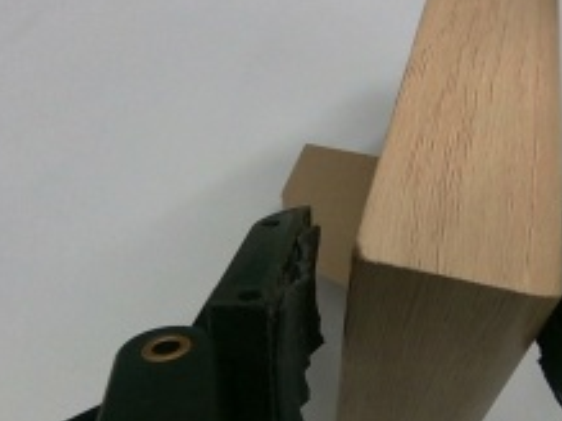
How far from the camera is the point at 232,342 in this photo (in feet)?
0.248

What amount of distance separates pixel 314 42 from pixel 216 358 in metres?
0.272

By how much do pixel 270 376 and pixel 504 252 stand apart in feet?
0.118

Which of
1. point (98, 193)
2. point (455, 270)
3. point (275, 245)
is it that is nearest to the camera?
point (455, 270)

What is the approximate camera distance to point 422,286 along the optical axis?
0.071 m

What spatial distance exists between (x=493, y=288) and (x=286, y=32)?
28.4cm

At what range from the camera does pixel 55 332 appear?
20.4cm

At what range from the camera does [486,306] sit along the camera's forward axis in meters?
0.070

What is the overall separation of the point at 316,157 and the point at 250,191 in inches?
1.27

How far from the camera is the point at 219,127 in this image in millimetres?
274

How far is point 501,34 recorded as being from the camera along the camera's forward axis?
0.105m

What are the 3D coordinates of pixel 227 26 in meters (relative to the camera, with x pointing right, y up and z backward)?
(-0.029, 0.104, -0.330)

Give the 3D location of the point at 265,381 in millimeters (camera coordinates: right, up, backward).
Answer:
(-2, -23, -77)

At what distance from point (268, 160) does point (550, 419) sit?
15.8 cm

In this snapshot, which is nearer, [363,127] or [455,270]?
[455,270]

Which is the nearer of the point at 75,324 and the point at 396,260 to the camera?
the point at 396,260

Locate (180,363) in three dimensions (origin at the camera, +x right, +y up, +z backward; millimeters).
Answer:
(-12, -19, -70)

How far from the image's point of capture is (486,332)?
7.4 centimetres

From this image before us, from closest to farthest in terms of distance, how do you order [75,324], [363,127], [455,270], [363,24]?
[455,270] < [75,324] < [363,127] < [363,24]

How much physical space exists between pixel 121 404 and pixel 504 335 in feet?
0.162

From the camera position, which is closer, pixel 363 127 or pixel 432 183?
pixel 432 183

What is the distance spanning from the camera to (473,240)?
0.073m

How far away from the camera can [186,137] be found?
0.884ft
